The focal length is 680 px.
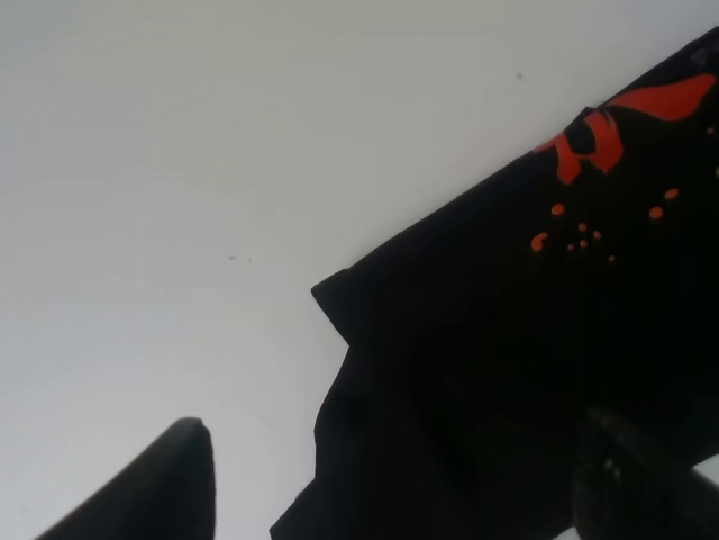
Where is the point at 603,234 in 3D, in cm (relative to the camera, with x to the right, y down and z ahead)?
(9.8, -1.3, 27.4)

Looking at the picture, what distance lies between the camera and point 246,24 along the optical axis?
314 mm

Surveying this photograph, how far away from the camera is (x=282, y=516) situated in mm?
293

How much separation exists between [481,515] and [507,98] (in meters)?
0.171

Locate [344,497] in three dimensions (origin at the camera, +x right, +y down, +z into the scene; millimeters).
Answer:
(-6, 96, 286)

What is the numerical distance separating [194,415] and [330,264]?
3.54 inches

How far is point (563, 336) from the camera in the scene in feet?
0.901

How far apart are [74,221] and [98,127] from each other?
0.148 ft

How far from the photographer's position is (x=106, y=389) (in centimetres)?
31.3

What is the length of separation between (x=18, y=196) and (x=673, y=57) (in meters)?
0.296

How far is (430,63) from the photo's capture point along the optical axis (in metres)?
0.296

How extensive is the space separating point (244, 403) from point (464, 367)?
0.319ft

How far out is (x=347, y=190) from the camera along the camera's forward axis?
0.980 feet

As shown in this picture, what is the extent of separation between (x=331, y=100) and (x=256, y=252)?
0.246ft

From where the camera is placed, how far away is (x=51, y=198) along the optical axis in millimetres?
326

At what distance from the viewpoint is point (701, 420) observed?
0.264 metres

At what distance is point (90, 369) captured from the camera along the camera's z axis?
315 mm

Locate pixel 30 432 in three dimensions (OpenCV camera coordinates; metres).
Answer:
(-0.151, 0.076, 0.318)
